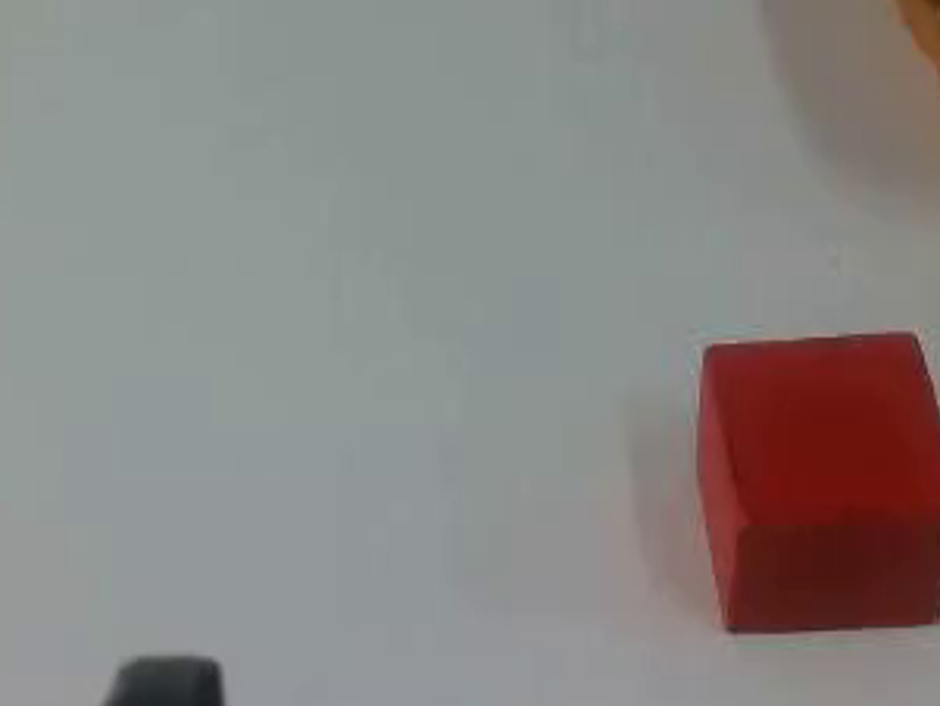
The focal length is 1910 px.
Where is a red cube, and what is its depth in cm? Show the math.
Pixel: (829, 467)
Edges: (822, 338), (841, 625)
Span in pixels = √((841 − 822)² + (625 − 338)²) = 288 px
Actual span ≈ 6.6 cm
Distance from the camera = focal length × actual span ÷ span in pixels = 1910 × 6.6 ÷ 288 = 43.8 cm
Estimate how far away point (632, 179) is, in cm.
54.9
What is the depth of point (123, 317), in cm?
53.9
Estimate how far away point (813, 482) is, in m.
0.416
